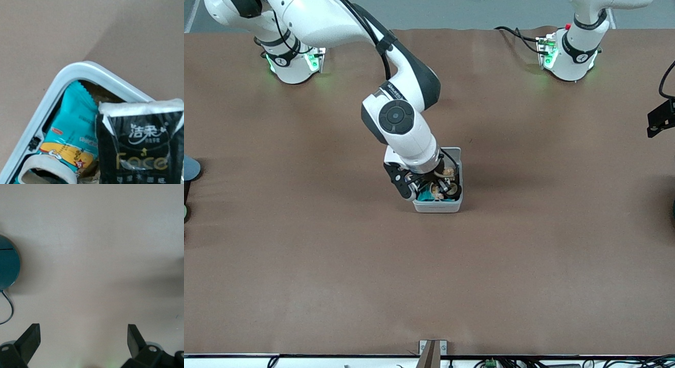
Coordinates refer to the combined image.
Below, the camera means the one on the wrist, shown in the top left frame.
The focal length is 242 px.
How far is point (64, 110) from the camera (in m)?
0.17
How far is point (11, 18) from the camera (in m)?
0.27
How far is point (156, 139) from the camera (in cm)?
13.9
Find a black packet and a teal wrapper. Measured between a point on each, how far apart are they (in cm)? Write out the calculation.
Black packet: pixel (143, 156), depth ≈ 14.4 cm
Teal wrapper: pixel (67, 132), depth ≈ 17.3 cm
Difference in the image plane ≈ 4.7 cm
Depth difference = 17.3 − 14.4 = 2.9 cm
Straight-line distance = √(difference in the image plane² + depth difference²) = √(4.7² + 2.9²) = 5.5 cm
